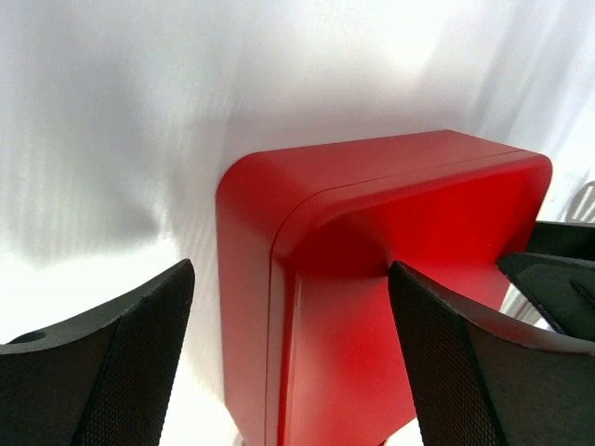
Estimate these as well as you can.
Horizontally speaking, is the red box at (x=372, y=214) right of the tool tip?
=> yes
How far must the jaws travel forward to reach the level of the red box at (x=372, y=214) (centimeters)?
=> It's 0.7 centimeters.
